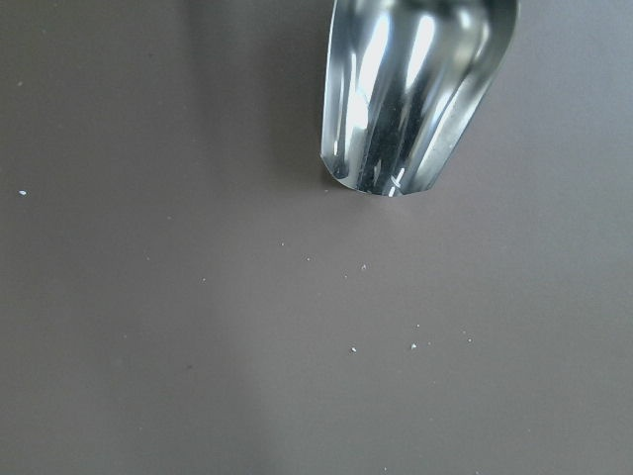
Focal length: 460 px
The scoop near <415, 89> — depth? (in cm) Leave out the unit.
26.1

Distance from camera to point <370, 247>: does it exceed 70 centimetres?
No

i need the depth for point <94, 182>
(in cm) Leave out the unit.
27.8

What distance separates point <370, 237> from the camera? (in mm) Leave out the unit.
293

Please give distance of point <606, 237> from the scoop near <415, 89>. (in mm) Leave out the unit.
165

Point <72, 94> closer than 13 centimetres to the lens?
No

